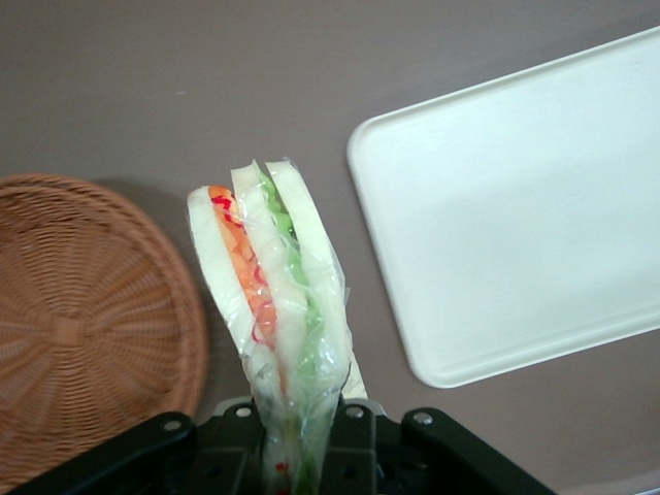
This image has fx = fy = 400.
> What's the camera depth reading for the basket at x=89, y=321? Roughly is fine.
0.38 m
> Find the difference in distance from the camera, the surface at x=621, y=159 versus the sandwich at x=274, y=309. Roughly is fine.
0.23 m
> Judging from the image, how far is the counter at x=206, y=83 from the sandwich at x=274, y=309? Roughly is fine.
0.32 m
> Camera-to-surface at x=103, y=94 range? Roughly is fine.
0.39 m
